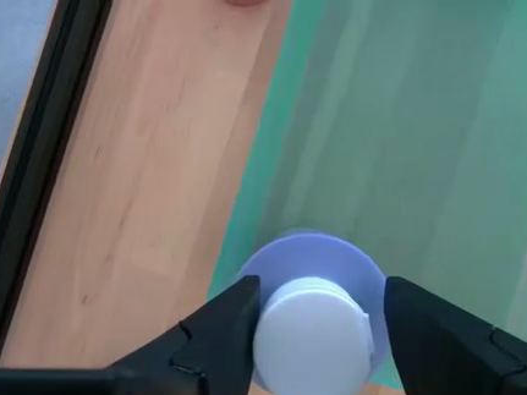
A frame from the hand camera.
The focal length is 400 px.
The left/right gap between the gripper fingers and the white cap measures 0.4 centimeters to the left.
